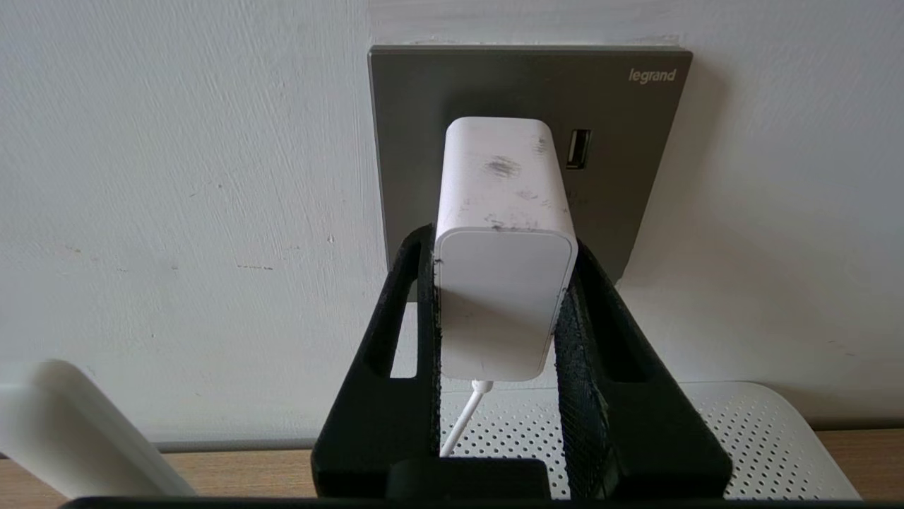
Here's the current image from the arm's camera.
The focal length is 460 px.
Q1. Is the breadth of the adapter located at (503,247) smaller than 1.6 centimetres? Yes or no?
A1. No

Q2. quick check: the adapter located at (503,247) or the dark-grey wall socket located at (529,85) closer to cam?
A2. The adapter is nearer.

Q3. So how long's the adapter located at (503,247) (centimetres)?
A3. My estimate is 7.0 centimetres.

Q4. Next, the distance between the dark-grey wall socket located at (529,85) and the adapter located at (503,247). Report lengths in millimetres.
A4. ~54 millimetres

